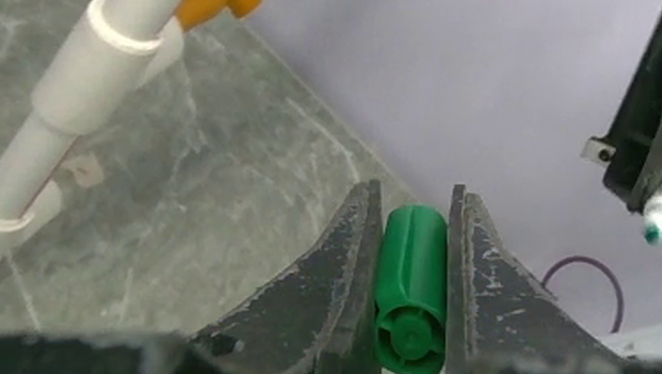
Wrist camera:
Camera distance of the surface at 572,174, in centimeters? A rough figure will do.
About 87 centimeters.
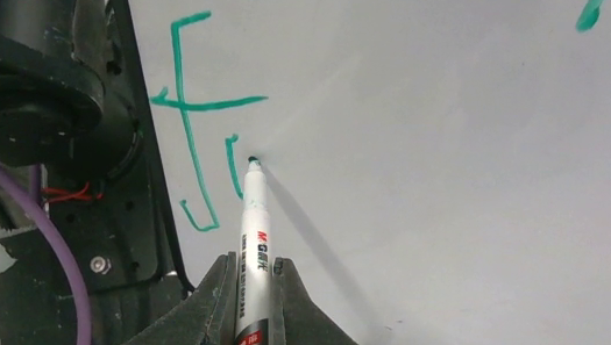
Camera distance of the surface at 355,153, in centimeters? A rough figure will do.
About 18 centimeters.
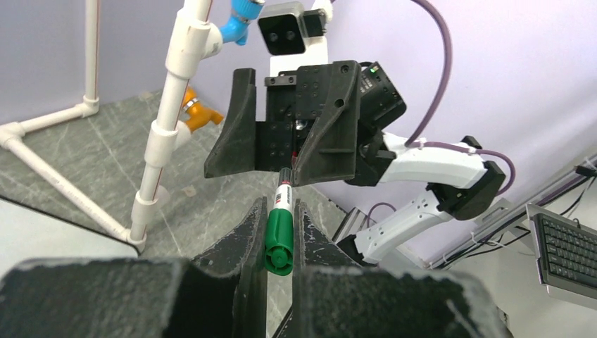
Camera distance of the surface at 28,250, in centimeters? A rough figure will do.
About 41 centimeters.
